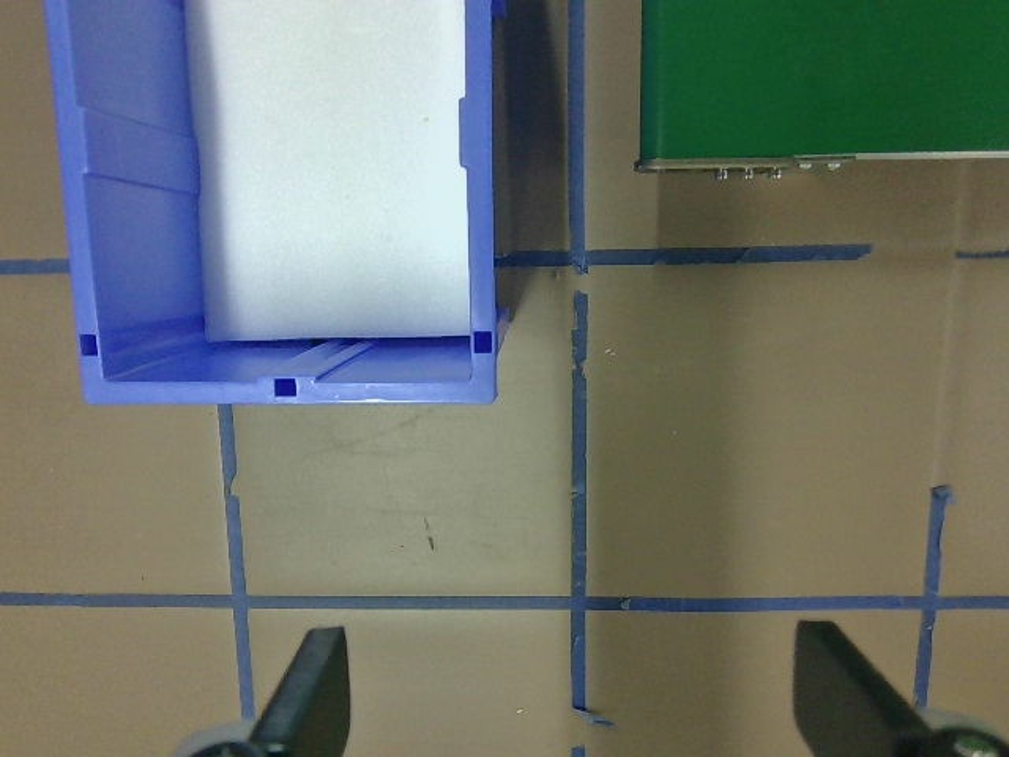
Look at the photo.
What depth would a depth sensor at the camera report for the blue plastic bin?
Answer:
about 37.1 cm
